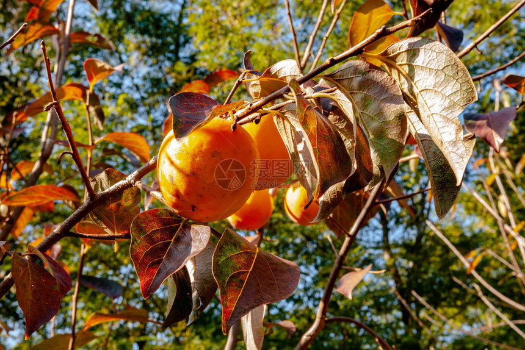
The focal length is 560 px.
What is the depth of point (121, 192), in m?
0.455
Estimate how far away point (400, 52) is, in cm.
38.9
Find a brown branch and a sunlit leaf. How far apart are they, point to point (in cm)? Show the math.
Brown branch: at (329, 64), depth ~ 38.4 cm
Sunlit leaf: at (434, 94), depth ~ 37.0 cm
Difference in the image plane ~ 7.1 cm
Depth difference = 38.4 - 37.0 = 1.4 cm
Total distance = sqrt(difference in the image plane**2 + depth difference**2) = sqrt(7.1**2 + 1.4**2) = 7.2 cm
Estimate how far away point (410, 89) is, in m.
0.385
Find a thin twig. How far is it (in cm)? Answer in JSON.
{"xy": [66, 124], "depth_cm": 40.1}
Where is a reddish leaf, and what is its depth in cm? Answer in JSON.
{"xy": [249, 277], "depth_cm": 40.3}
